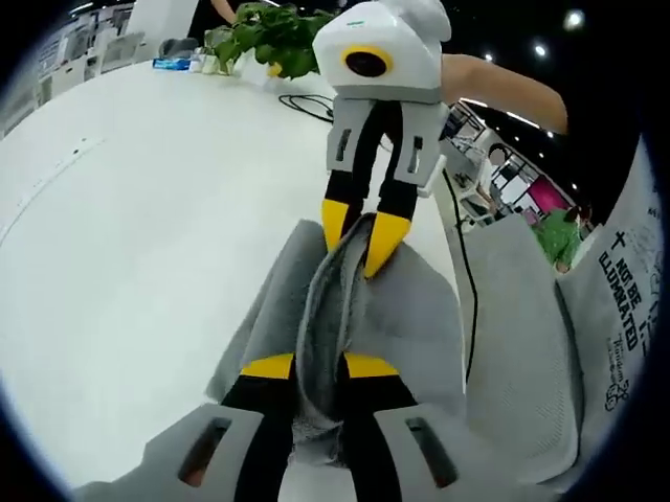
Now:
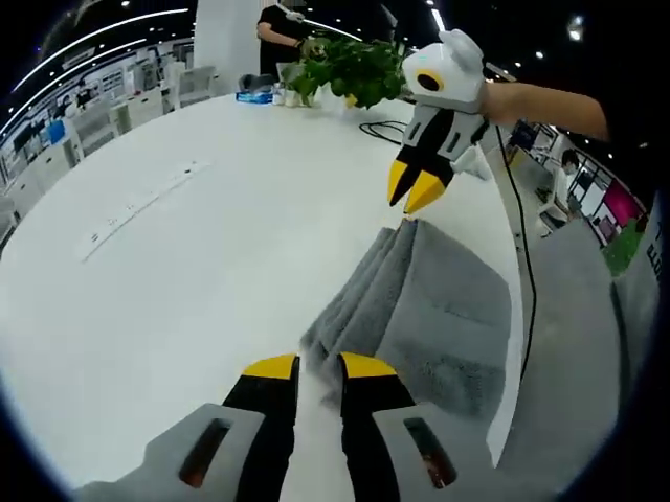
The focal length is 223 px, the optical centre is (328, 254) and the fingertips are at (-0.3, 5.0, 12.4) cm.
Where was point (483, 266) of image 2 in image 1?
[426, 266]
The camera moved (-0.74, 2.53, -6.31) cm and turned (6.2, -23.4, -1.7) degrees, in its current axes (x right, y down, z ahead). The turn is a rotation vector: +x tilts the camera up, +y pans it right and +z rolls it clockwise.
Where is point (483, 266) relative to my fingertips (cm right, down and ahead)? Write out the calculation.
In image 1: (426, 266)
Lens distortion: too large to triangulate
Estimated depth ≈ 19.4 cm
Right of the camera ≈ 16.5 cm
Down from the camera ≈ 1.2 cm
Offset = (right, down, depth) - fingertips = (16.5, 1.2, 19.4) - (-0.3, 5.0, 12.4) = (16.8, -3.8, 7.0) cm
Would closing now pinch that exact spot? no
